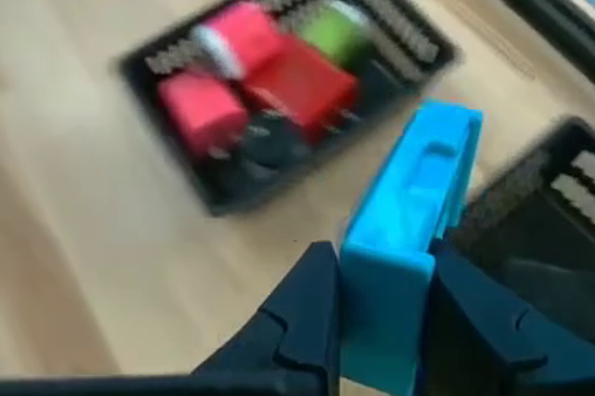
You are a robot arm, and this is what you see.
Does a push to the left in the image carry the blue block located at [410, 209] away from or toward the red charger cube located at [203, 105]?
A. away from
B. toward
B
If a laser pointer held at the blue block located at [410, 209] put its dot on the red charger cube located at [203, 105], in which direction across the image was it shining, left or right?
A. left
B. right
A
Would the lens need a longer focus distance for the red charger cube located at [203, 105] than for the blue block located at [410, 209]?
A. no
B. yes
B
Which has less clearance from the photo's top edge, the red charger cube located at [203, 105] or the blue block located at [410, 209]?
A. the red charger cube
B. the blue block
A
